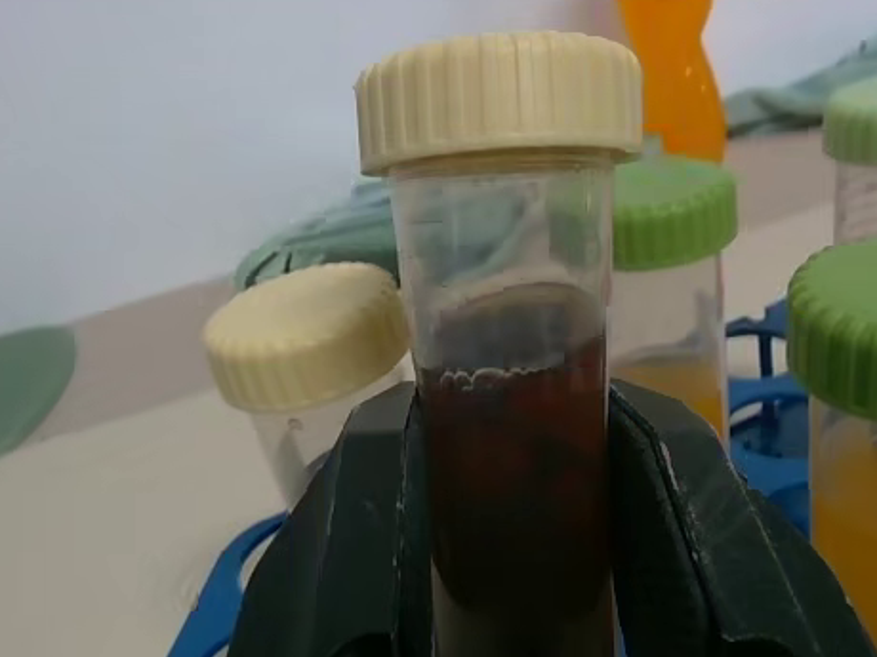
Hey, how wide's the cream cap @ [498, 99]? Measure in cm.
1.1
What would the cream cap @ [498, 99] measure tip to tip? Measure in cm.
3.0
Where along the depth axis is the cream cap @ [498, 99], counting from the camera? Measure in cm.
7.1
